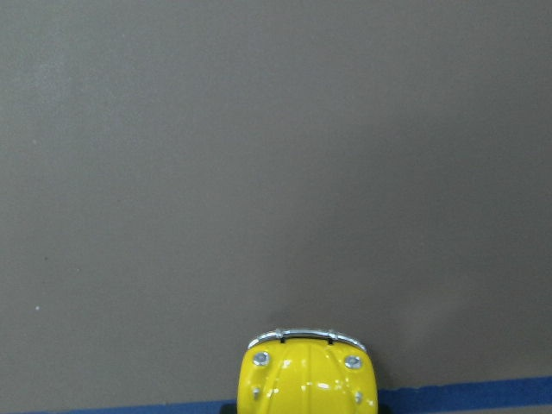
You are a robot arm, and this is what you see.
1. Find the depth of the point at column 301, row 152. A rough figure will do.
The depth is 17 centimeters.
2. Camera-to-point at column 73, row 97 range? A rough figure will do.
18 centimeters, roughly.
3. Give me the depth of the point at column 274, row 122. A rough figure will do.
The point at column 274, row 122 sits about 17 centimeters away.
